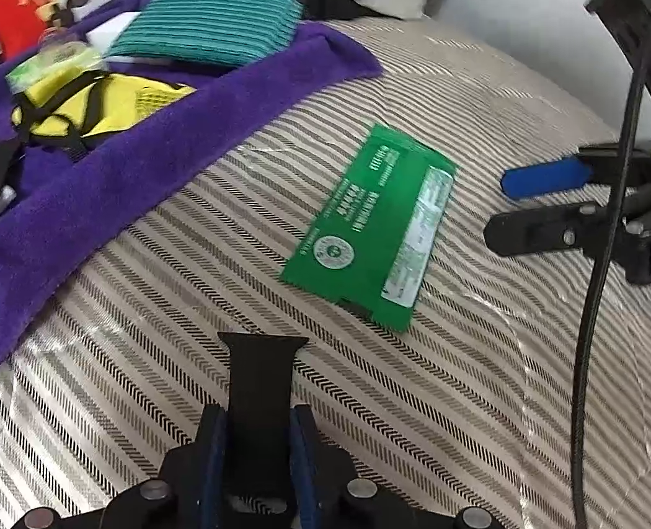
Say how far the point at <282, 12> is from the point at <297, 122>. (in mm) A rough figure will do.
92mm

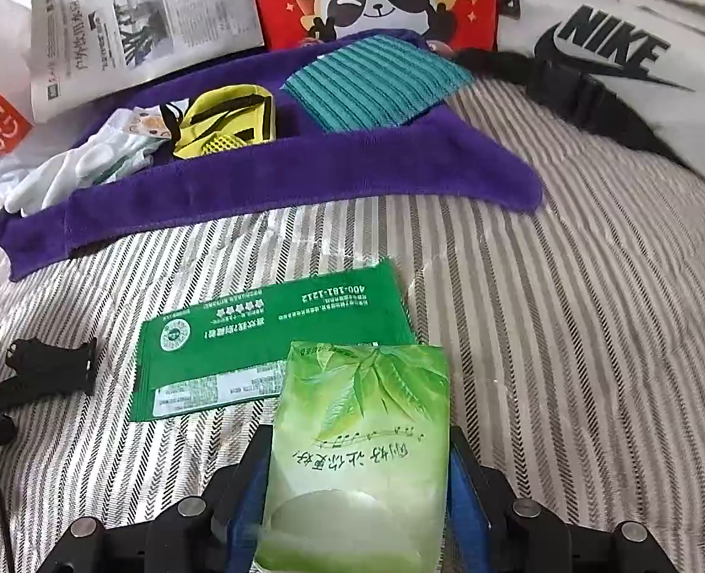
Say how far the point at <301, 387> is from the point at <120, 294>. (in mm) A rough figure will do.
143mm

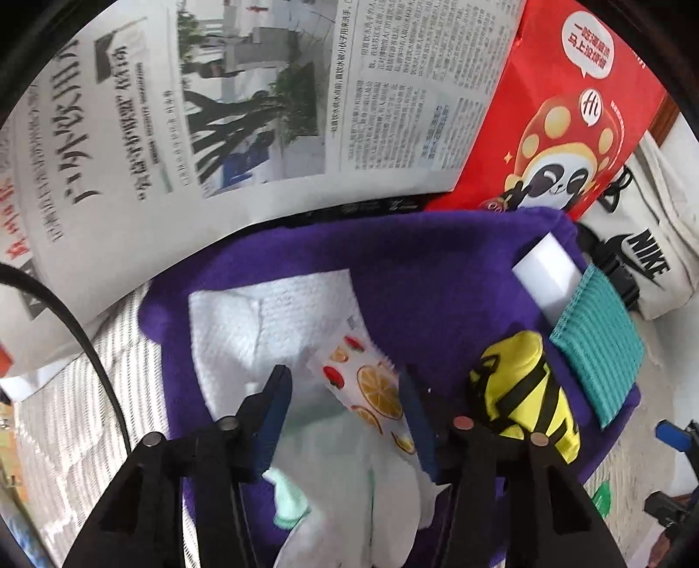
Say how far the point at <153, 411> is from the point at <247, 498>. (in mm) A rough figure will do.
76mm

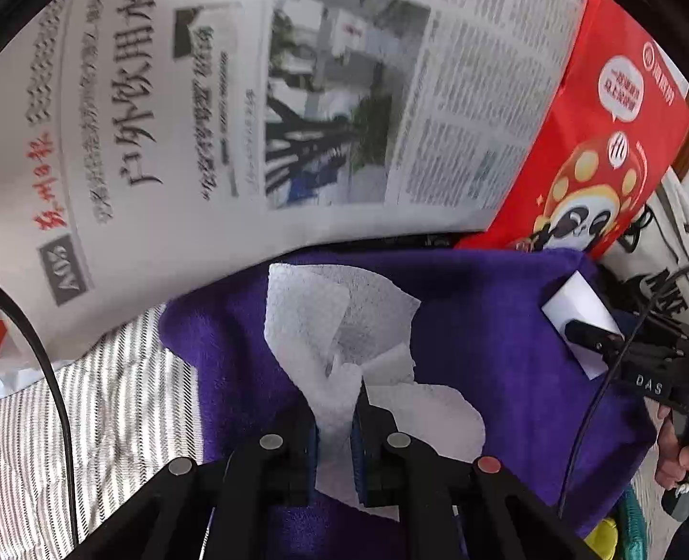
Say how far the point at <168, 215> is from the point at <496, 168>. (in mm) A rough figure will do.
160mm

